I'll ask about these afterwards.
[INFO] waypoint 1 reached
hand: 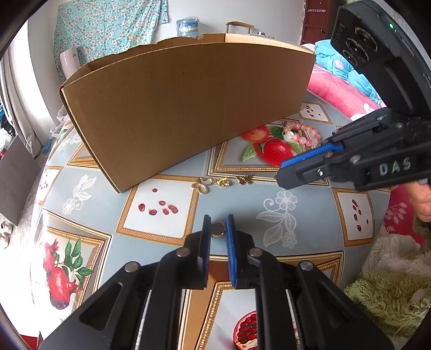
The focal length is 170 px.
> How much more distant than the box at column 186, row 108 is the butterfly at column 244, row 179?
3.4cm.
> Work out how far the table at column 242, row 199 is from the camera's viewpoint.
14.7cm.
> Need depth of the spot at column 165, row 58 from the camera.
8.3cm.
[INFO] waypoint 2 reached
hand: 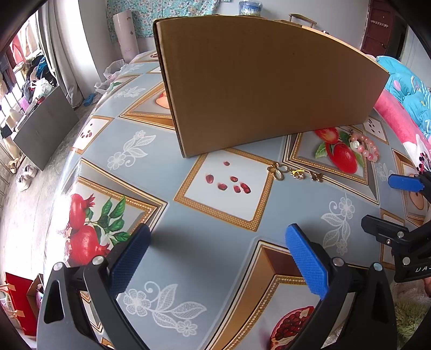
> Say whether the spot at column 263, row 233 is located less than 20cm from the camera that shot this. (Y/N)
Y.
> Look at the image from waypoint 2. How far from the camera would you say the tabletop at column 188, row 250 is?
10.6cm.
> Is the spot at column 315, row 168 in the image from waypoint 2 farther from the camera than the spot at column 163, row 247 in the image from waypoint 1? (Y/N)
Y.
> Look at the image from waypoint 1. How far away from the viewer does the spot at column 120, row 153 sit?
11.8cm.
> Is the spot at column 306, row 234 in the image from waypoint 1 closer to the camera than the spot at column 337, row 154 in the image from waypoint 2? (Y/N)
Y.
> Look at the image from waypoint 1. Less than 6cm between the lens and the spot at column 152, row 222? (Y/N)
N.
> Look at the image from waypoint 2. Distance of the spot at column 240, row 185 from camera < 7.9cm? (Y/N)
N.
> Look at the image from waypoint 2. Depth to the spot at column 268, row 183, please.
13.3cm.
